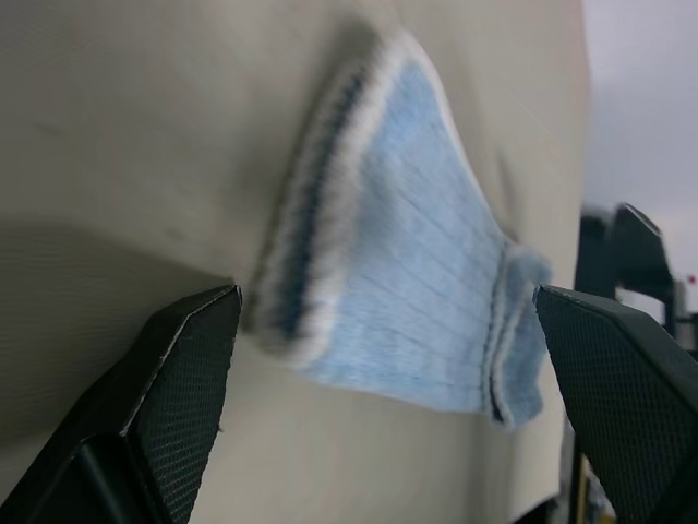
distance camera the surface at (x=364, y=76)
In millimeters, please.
120 mm

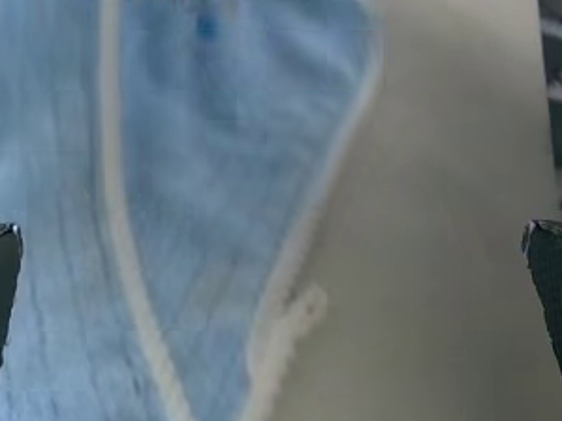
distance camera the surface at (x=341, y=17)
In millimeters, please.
399 mm

